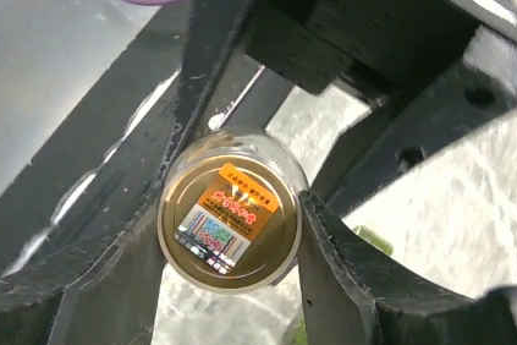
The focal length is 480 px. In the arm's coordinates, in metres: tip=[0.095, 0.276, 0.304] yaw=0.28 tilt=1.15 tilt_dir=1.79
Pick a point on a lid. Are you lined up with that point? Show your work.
Lid: at (229, 217)
Where the gripper would land if it went straight down: (230, 204)
Gap right in the image ~ -0.002 m
Gap up in the image ~ -0.006 m
Image right, in the arm's axes = (cos(yaw), sin(yaw)) = (cos(0.28), sin(0.28)) = (0.961, 0.276)
Image up, in the arm's axes = (-sin(yaw), cos(yaw)) = (-0.276, 0.961)
Move = gap right * image right + gap up * image up = -0.002 * (0.961, 0.276) + (-0.006) * (-0.276, 0.961) = (0.000, -0.006) m
Target = tip + move = (0.095, 0.276) + (0.000, -0.006) = (0.095, 0.270) m
Distance to move = sqrt(0.000**2 + (-0.006)**2) = 0.006 m
Lined up (within 0.02 m)? 0.006 < 0.02, so yes
